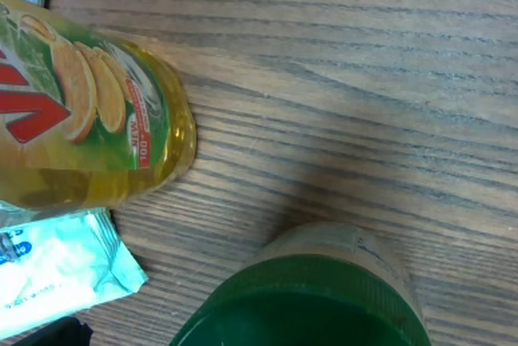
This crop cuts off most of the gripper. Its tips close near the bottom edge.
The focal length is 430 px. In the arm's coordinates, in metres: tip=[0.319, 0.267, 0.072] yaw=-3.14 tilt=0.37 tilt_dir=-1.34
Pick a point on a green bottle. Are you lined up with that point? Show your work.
Green bottle: at (293, 345)
Spot straight below the gripper: (315, 342)
Offset right in the image ~ -0.004 m
Offset up in the image ~ 0.002 m
Image right, in the arm's axes = (cos(yaw), sin(yaw)) = (cos(-3.14), sin(-3.14)) = (-1.000, -0.002)
Image up, in the arm's axes = (-sin(yaw), cos(yaw)) = (0.002, -1.000)
Move = offset right * image right + offset up * image up = -0.004 * (-1.000, -0.002) + 0.002 * (0.002, -1.000) = (0.004, -0.002) m
New position = tip + move = (0.319, 0.267) + (0.004, -0.002) = (0.323, 0.265) m
Length of the move = sqrt(0.004**2 + (-0.002)**2) = 0.004 m
Lined up (within 0.02 m)? 0.004 < 0.02, so yes
